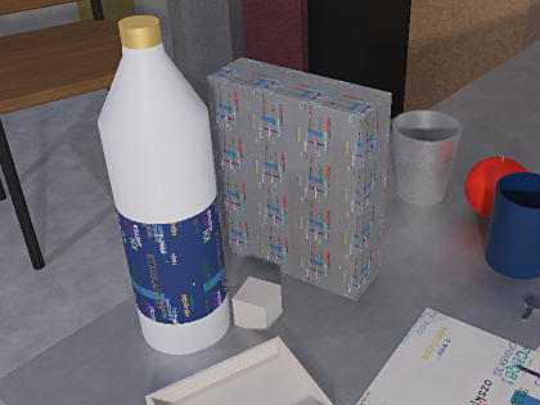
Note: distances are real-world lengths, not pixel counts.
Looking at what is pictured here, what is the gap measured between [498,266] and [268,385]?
29.1 centimetres

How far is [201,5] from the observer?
219.0 centimetres

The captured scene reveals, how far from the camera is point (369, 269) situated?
0.70 metres

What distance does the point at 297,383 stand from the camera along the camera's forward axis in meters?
0.61

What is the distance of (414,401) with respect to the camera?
0.58m

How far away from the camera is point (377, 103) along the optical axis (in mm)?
595

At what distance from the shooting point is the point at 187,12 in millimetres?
2257

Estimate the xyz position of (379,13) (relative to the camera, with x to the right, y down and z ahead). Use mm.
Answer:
(343, -589, 2051)

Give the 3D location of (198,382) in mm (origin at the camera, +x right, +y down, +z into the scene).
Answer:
(-63, 161, 605)

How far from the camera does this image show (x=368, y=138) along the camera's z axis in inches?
23.50

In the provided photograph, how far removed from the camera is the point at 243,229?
0.74 metres

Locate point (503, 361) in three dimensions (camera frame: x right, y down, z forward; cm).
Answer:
(22.0, 15.1, 61.4)

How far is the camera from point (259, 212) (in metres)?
0.71
